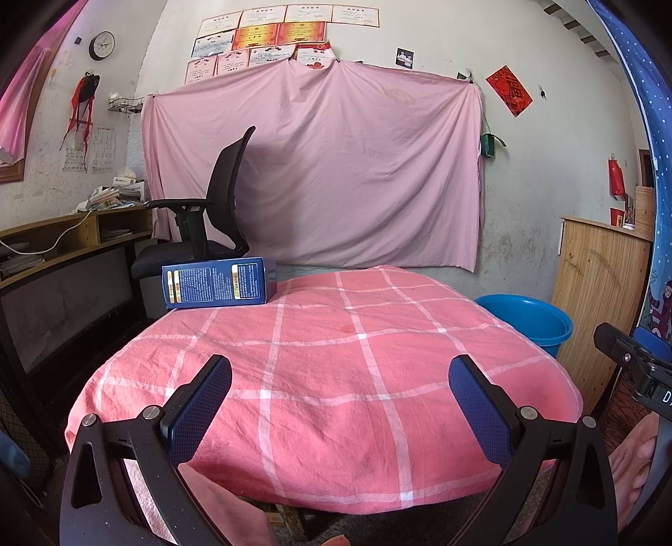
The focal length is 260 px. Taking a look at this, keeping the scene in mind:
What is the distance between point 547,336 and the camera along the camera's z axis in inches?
18.84

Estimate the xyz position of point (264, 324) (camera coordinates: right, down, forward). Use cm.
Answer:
(-9.9, 5.7, 34.1)

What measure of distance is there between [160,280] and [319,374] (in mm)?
1522

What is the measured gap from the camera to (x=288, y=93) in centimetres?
104.4

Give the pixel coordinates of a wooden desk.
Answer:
(65, 242)

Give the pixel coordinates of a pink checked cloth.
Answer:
(336, 361)

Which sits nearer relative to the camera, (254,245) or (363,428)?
(363,428)

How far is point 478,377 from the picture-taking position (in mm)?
85

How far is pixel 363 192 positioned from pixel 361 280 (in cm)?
82.0

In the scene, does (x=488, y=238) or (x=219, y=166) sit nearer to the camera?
(x=219, y=166)

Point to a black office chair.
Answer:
(209, 227)

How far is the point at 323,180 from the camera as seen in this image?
1.20 meters

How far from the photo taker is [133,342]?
25.9 centimetres

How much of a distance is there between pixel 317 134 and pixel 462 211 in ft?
2.86

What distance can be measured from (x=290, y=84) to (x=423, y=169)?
0.83 metres

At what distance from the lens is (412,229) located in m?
1.27

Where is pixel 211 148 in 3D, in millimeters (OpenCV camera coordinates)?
(-646, -693, 1082)

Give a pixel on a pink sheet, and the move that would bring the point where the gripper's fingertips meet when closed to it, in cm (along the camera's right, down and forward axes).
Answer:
[318, 168], offset (-9.0, -60.0, 104.8)

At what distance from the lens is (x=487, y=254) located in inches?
55.02

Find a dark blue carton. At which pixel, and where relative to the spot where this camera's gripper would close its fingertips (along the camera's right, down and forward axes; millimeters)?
(218, 284), offset (-191, -32, 252)

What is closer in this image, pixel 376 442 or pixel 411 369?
pixel 376 442

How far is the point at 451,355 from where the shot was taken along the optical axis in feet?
0.83
